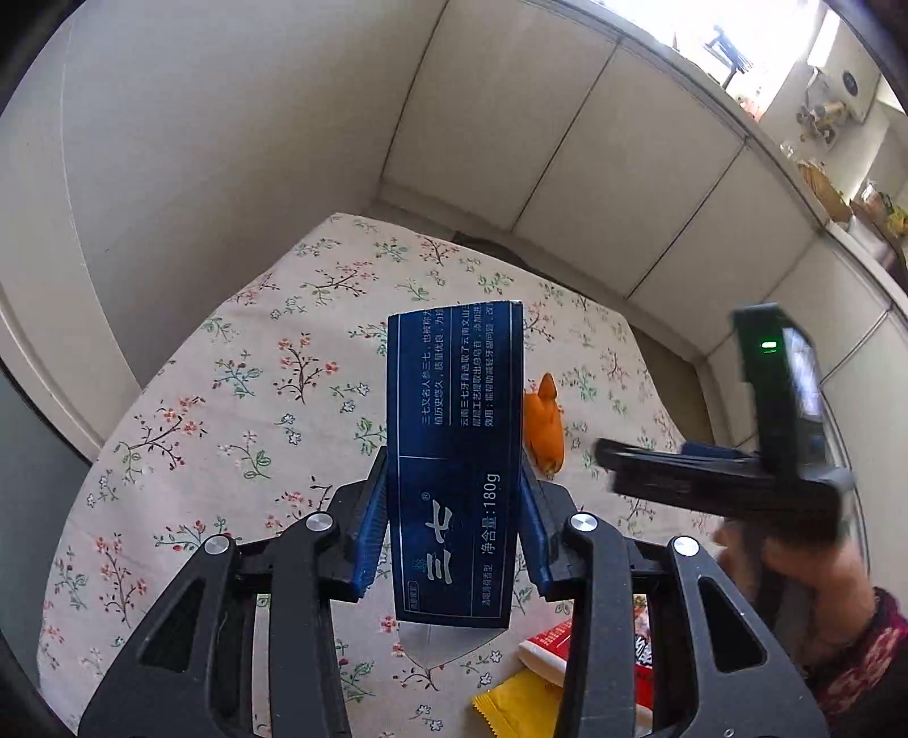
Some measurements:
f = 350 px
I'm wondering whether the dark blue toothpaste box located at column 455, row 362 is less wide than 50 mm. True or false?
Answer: True.
